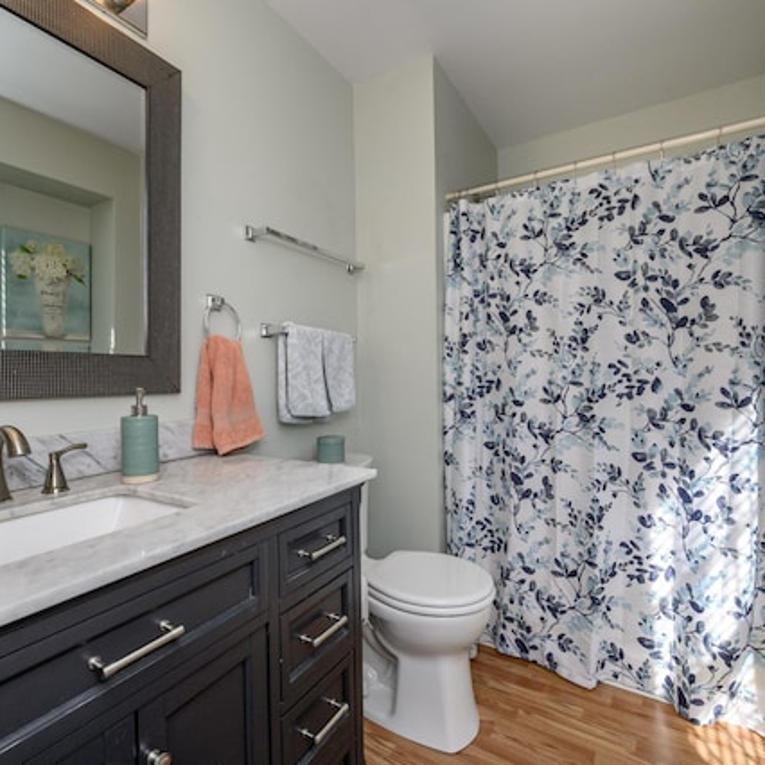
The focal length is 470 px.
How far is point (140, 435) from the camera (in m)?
1.061
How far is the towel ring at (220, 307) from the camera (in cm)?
142.1
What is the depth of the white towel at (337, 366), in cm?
181.3
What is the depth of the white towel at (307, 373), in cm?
163.7
